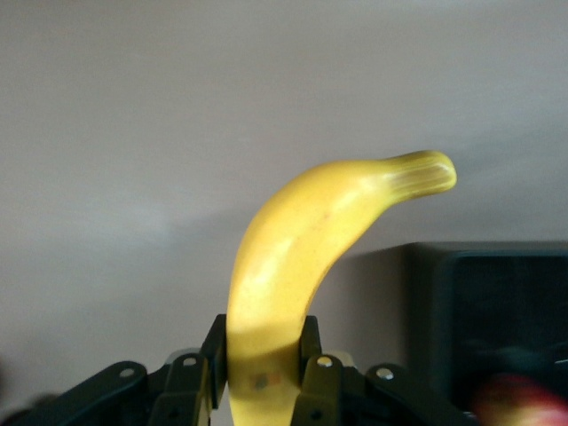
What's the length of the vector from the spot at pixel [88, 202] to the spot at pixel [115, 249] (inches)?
2.1 inches
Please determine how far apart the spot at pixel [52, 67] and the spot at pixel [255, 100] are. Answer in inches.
7.7 inches
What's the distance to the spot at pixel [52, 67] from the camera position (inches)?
12.7 inches
